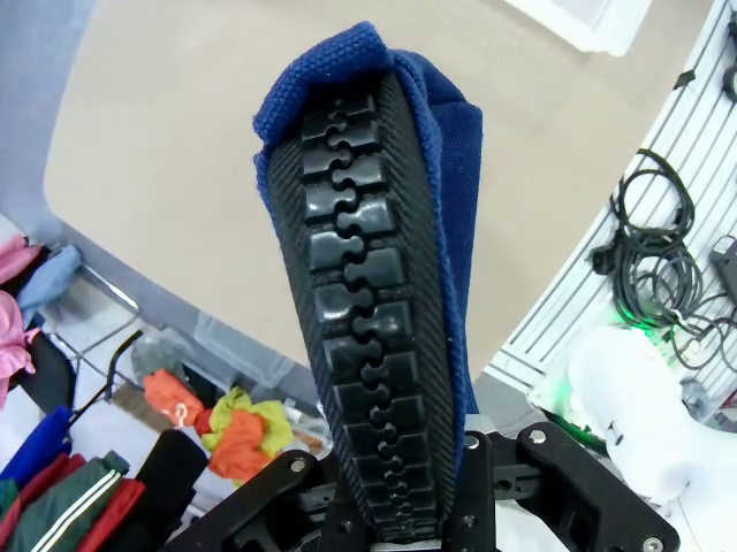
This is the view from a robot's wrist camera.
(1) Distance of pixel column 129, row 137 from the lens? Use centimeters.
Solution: 38.9 centimeters
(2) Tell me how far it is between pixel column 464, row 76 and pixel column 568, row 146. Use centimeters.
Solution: 11.8 centimeters
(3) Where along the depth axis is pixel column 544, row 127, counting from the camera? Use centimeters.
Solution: 34.7 centimeters
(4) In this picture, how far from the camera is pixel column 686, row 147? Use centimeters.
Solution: 44.3 centimeters
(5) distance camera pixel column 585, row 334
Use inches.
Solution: 22.4 inches
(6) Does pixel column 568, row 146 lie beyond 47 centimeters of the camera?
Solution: no
